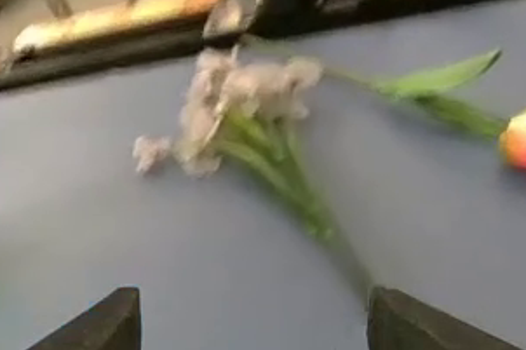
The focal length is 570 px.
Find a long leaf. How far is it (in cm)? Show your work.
Location: (431, 82)
Endpoints: (384, 93), (491, 65)
Apparent size = sqrt((491 - 384)^2 + (93 - 65)^2) = 111 px
Physical size ≈ 7.4 cm
Distance = focal length * physical size / apparent size = 570 * 7.4 / 111 = 38.0 cm
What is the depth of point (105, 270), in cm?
37.3
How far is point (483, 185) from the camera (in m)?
0.33
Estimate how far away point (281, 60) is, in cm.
50.6
